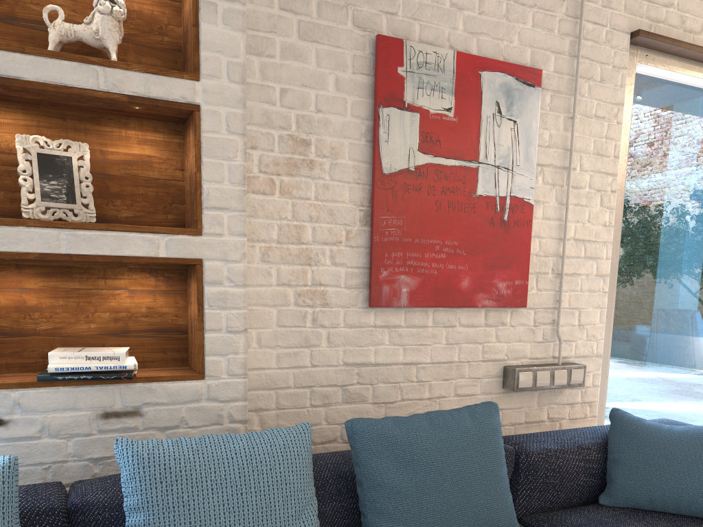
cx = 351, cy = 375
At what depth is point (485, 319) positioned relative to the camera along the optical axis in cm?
250

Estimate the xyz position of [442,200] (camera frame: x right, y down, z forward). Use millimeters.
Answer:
(349, -671, 2295)

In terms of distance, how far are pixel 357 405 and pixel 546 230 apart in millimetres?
1128

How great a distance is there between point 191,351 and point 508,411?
1.41 metres

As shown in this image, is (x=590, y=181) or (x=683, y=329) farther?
(x=683, y=329)

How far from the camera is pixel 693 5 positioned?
2734 mm

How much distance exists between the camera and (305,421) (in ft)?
7.31

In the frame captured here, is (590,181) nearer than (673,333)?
Yes

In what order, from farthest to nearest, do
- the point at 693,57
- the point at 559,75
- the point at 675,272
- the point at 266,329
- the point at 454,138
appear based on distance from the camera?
the point at 675,272 → the point at 693,57 → the point at 559,75 → the point at 454,138 → the point at 266,329

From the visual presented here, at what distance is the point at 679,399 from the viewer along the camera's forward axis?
325 centimetres

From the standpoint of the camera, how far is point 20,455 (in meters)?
1.68

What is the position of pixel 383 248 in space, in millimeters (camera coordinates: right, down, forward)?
(118, -471, 2219)

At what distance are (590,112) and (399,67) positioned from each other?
0.96 meters

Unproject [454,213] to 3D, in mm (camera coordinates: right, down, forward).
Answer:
(399, -629, 2325)

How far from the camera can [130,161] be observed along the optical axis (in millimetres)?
1847

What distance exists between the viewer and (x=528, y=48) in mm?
2397

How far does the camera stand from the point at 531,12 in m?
2.38

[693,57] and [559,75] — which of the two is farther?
[693,57]

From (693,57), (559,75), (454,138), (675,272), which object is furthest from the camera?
(675,272)

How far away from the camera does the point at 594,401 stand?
2.84 m

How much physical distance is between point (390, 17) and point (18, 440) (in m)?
1.86

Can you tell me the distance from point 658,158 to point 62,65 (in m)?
2.64

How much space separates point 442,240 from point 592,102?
0.98 meters
